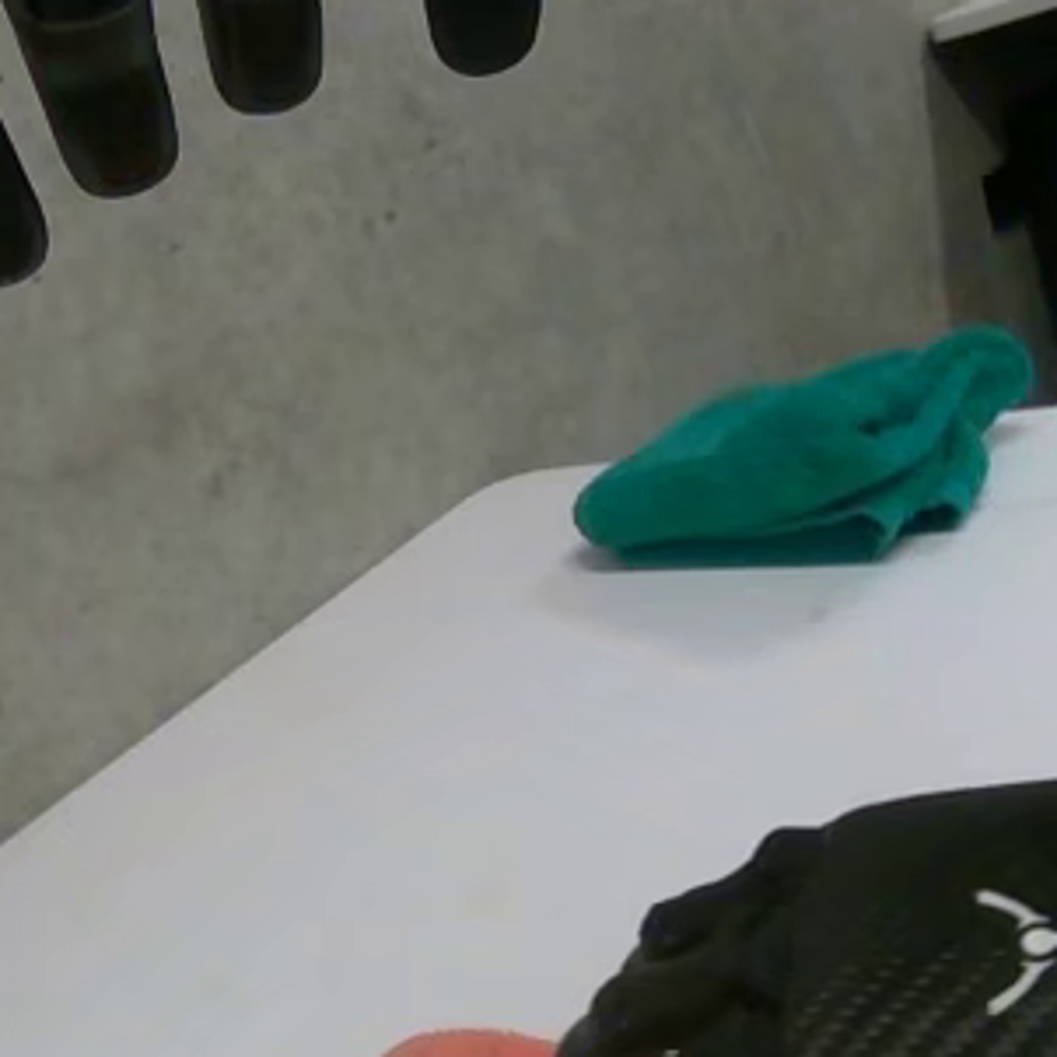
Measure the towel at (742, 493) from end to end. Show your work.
True size ~ 21.9 cm
Endpoints: (587, 536), (988, 425)
Apparent size = sqrt((988 - 587)**2 + (536 - 425)**2) = 416 px
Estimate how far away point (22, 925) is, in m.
0.641
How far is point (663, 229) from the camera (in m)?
1.238
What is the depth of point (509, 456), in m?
1.074
